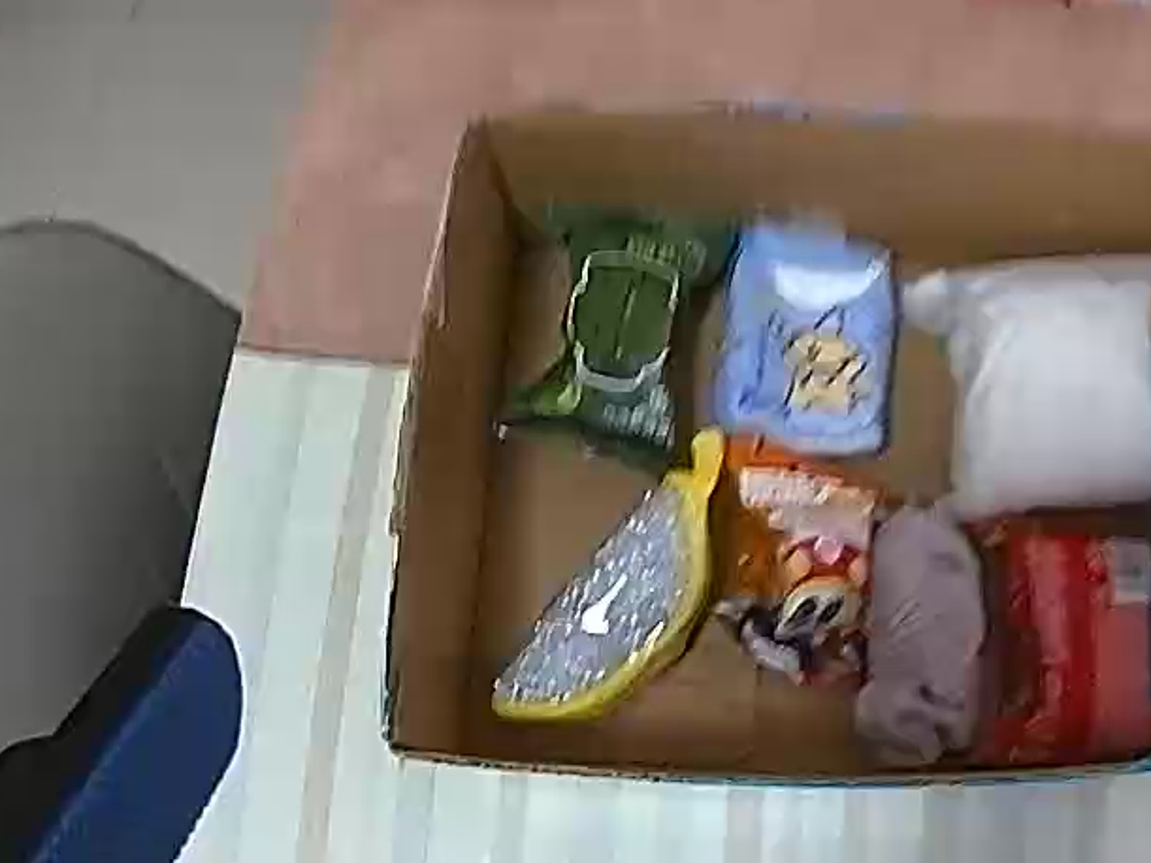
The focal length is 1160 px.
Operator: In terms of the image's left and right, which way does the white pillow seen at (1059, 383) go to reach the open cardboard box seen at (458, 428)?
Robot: left
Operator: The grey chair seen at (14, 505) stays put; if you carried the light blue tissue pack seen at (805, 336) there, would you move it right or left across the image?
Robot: left
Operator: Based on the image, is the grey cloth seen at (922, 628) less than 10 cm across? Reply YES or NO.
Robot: YES
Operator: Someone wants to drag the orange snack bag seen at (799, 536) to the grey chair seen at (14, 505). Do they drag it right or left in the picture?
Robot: left
